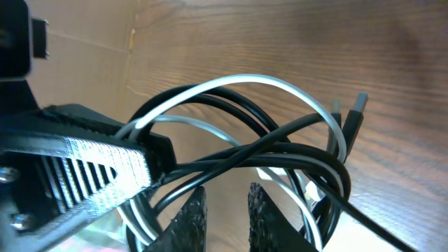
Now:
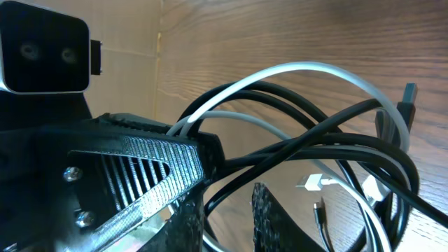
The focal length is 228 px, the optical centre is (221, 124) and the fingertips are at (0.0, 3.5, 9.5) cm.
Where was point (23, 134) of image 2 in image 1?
out of view
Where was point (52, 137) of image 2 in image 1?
out of view
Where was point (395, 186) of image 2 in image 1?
[330, 193]
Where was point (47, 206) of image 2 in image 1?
out of view
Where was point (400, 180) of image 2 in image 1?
[335, 187]
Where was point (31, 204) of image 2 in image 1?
out of view
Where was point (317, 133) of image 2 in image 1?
[267, 141]
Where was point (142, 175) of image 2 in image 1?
[87, 178]
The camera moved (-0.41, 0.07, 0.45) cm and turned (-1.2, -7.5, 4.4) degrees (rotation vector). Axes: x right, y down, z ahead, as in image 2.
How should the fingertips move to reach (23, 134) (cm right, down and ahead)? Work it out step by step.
In image 1: out of view, so can't triangulate
Depth ≈ 9.8 cm
Right of the camera = (x - centre x) · depth / focal length = (23 - 221) · 9.8 / 228 = -8.5 cm
Down from the camera = (y - centre y) · depth / focal length = (134 - 124) · 9.8 / 228 = 0.4 cm
Offset = (right, down, depth) - fingertips = (-8.5, 0.4, 9.8) - (0.0, 3.5, 9.5) = (-8.5, -3.1, 0.3) cm
Would the fingertips close on that exact spot? no
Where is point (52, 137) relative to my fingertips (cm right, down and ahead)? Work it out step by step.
In image 1: out of view, so can't triangulate
Depth ≈ 9.7 cm
Right of the camera = (x - centre x) · depth / focal length = (52 - 221) · 9.7 / 228 = -7.2 cm
Down from the camera = (y - centre y) · depth / focal length = (137 - 124) · 9.7 / 228 = 0.6 cm
Offset = (right, down, depth) - fingertips = (-7.2, 0.6, 9.7) - (0.0, 3.5, 9.5) = (-7.2, -2.9, 0.2) cm
Would the fingertips close on that exact spot? no
